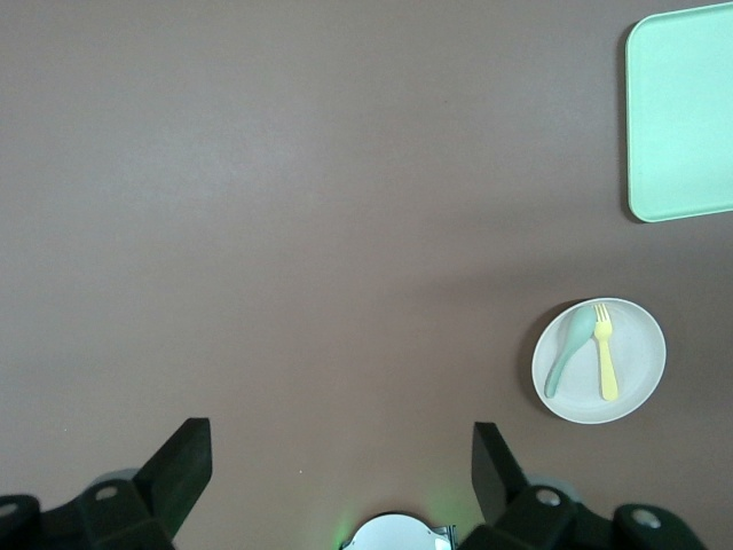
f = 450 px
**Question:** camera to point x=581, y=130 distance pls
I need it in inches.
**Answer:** 23.8 in

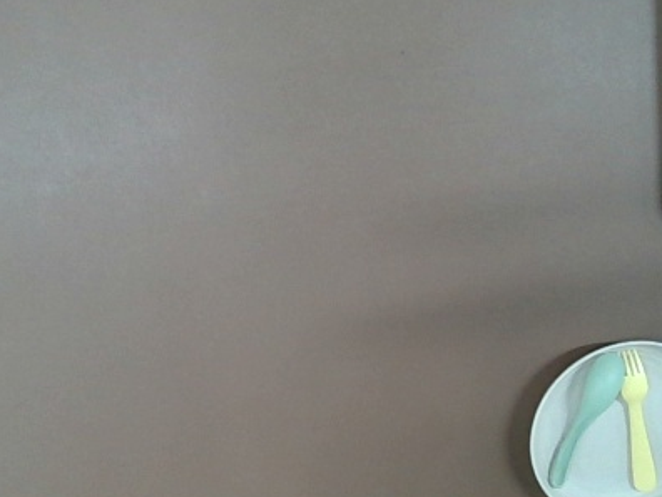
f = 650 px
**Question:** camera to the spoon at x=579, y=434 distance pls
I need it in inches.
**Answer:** 25.9 in

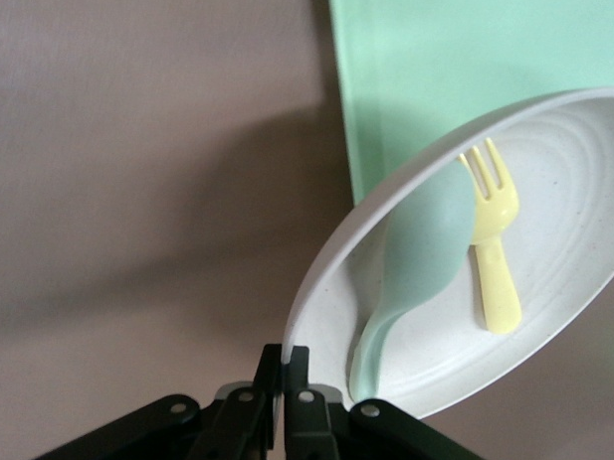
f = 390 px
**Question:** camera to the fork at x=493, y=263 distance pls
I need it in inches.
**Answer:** 7.6 in

